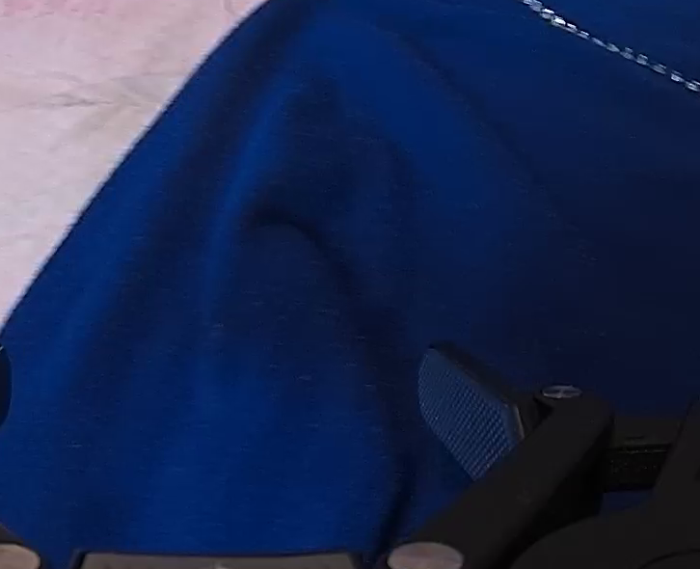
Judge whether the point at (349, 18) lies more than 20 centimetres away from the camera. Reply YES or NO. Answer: YES
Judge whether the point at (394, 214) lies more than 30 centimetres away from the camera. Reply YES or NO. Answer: NO
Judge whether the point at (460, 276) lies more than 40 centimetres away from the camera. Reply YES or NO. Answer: NO
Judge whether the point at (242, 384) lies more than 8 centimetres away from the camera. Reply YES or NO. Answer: YES
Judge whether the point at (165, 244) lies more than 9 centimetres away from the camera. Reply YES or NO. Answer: YES
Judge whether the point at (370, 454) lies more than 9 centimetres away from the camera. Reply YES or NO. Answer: YES
